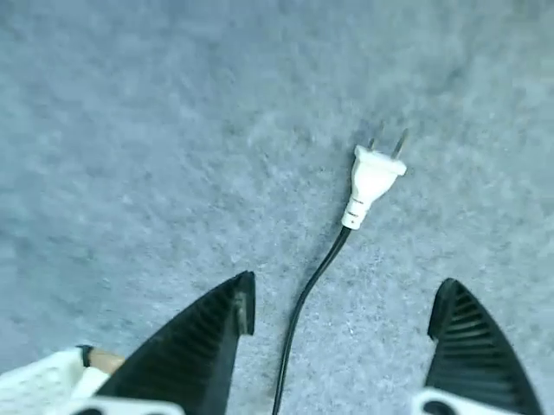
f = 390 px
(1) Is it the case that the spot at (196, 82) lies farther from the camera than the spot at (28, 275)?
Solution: No.
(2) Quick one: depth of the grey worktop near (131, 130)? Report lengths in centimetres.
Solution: ~17.9 cm.
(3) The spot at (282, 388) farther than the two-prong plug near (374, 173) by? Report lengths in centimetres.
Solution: ~4.9 cm.
